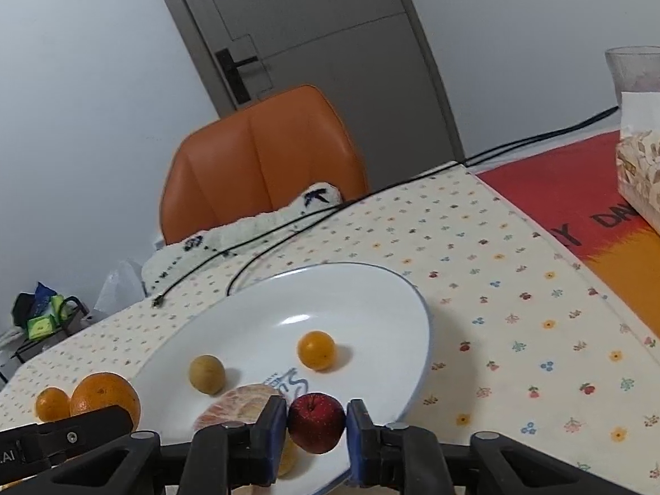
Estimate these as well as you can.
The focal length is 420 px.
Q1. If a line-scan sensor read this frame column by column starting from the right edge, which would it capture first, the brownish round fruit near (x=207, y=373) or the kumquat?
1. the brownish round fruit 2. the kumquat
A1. 2

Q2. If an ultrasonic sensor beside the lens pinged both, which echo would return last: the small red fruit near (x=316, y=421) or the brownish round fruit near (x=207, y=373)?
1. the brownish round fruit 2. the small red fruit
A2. 1

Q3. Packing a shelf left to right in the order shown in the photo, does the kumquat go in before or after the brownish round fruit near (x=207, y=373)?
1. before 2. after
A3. 2

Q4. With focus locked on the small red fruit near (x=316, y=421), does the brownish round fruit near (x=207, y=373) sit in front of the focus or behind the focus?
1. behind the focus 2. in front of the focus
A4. 1

